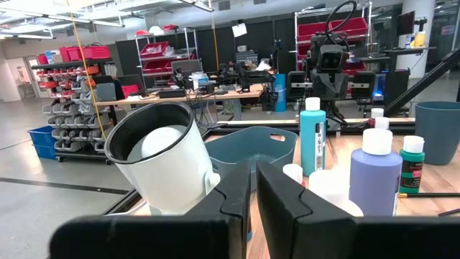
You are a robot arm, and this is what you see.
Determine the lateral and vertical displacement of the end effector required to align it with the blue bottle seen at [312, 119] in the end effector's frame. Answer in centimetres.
right by 14.5 centimetres; down by 7.6 centimetres
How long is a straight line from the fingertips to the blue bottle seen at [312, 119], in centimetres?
37.4 centimetres
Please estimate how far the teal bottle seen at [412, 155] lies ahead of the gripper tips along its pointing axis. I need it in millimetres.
251 millimetres
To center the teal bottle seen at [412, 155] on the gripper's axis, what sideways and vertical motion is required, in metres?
right by 0.290 metres; down by 0.112 metres
